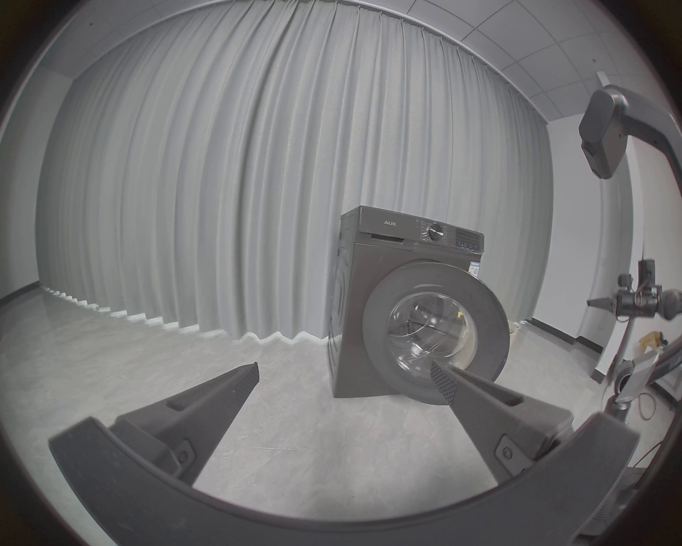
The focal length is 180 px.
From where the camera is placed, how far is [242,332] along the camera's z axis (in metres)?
1.117

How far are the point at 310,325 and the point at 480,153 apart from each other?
75.99 inches

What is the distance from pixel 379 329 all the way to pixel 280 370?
0.629m

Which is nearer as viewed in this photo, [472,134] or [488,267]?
[472,134]

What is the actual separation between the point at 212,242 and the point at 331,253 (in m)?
0.745

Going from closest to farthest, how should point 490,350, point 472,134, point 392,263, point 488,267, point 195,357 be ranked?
1. point 490,350
2. point 392,263
3. point 195,357
4. point 472,134
5. point 488,267

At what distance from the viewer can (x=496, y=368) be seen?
376 mm

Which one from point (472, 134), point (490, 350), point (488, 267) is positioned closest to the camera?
point (490, 350)

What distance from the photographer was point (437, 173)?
1120 millimetres

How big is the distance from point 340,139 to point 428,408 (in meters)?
1.531

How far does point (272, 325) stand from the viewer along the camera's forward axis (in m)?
1.193

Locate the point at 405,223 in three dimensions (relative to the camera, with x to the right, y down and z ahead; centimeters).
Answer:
(22.7, -17.1, 60.7)

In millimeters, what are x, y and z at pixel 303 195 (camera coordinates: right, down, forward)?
(-210, -450, 1013)

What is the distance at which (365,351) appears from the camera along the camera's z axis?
2.326 ft

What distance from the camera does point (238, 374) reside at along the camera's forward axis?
0.080 meters

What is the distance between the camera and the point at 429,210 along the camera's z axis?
1.176 m

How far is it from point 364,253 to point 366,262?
30mm

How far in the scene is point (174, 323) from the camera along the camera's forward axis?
102.5 centimetres

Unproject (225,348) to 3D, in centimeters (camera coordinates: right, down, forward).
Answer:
(-71.0, 47.2, 98.4)

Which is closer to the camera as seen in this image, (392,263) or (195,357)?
(392,263)

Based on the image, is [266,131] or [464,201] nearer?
[266,131]

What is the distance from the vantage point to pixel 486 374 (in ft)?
1.306

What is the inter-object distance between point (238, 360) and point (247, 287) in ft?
1.463
